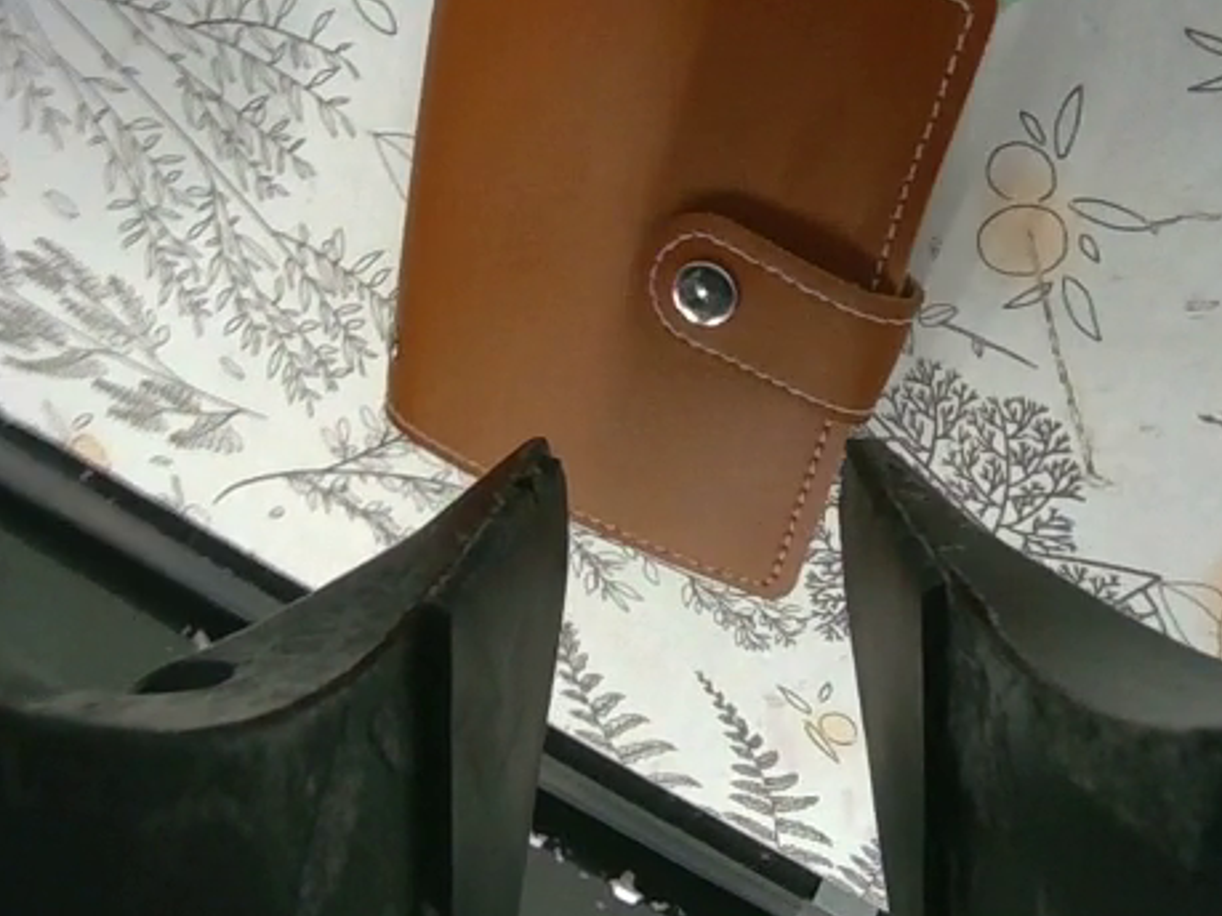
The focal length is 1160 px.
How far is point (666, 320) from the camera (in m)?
0.170
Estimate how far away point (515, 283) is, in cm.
18.0
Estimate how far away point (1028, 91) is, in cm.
15.8
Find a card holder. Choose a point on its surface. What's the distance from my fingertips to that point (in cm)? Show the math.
Where the fingertips would meet: pixel (702, 466), depth ≈ 14.9 cm
Card holder: pixel (701, 65), depth ≈ 15.5 cm
Ahead = object depth - fingertip depth = 15.5 - 14.9 = 0.6 cm
Right of the fingertips ≈ 0.0 cm
Down from the fingertips ≈ -5.3 cm
Total distance = sqrt(ahead^2 + right^2 + down^2) = sqrt(0.6^2 + 0.0^2 + (-5.3)^2) = 5.3 cm
